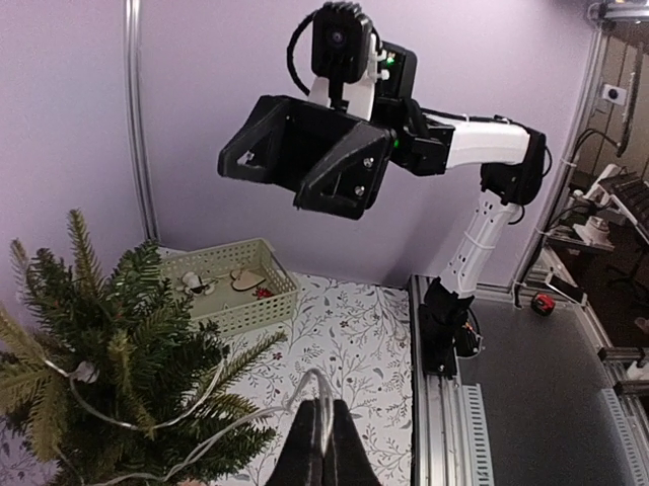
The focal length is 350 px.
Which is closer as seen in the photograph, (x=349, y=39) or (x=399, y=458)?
(x=349, y=39)

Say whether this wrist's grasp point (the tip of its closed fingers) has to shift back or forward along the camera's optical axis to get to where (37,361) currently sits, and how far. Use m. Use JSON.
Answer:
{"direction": "forward", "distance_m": 0.057}

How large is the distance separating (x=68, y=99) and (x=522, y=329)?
112.1 centimetres

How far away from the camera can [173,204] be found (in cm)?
88.0

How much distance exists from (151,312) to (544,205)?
827 mm

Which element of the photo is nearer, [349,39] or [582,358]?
[349,39]

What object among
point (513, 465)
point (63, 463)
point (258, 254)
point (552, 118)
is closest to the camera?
point (63, 463)

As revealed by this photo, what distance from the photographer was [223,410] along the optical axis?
0.981 ft

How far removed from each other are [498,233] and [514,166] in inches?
4.81

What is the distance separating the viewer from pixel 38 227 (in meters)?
0.510

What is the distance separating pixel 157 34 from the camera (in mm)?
650

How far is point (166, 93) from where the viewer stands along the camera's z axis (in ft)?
2.375

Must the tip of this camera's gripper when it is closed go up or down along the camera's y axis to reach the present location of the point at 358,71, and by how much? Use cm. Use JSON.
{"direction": "up", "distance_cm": 16.4}

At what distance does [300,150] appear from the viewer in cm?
25.3

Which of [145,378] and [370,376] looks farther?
[370,376]

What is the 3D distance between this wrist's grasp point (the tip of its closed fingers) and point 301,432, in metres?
0.023

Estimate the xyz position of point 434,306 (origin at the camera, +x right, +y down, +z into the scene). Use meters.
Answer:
(0.211, 0.127, 0.614)

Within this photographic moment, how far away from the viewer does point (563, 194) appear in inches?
26.10

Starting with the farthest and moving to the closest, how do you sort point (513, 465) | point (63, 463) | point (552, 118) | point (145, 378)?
point (552, 118) > point (513, 465) > point (145, 378) > point (63, 463)

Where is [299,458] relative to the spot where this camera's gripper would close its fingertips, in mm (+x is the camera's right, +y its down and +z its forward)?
(-5, -5, -31)

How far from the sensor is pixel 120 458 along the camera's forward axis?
0.634ft

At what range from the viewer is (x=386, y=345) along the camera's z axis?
2.191 feet

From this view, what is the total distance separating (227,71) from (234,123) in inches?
4.75

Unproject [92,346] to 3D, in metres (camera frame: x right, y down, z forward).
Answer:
(-0.146, 0.069, 0.180)

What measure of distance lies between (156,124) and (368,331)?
0.705m

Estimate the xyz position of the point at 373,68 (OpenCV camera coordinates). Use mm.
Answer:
(37, -121, 225)

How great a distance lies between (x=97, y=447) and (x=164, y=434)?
2.59 inches
